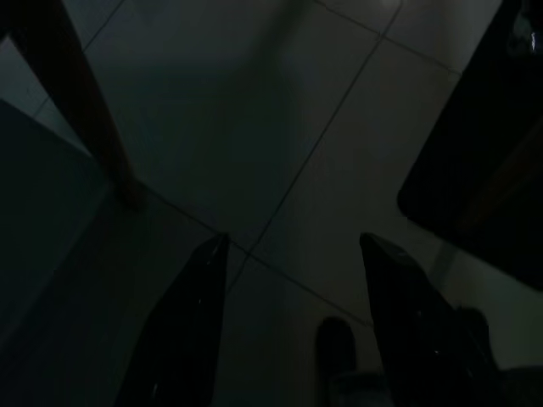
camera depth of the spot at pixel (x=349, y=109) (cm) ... 75.3
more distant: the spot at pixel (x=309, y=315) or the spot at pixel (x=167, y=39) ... spot at pixel (x=167, y=39)
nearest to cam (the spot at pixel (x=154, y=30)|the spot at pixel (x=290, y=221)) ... spot at pixel (x=290, y=221)
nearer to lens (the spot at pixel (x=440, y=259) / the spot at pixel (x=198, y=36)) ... spot at pixel (x=440, y=259)
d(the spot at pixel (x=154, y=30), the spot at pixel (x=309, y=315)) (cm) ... 76.9
